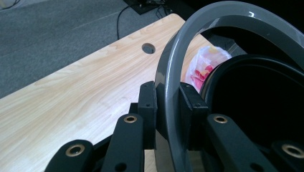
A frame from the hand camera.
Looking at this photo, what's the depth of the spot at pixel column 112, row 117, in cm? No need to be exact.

40 cm.

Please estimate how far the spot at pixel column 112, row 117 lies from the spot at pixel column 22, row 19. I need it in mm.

1321 mm.

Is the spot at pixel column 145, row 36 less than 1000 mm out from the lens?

Yes.

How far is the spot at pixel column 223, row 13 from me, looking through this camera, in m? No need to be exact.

0.13 m.

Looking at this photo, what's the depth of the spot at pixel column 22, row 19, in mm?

1182 mm.

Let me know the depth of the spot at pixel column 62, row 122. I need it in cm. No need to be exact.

37 cm.

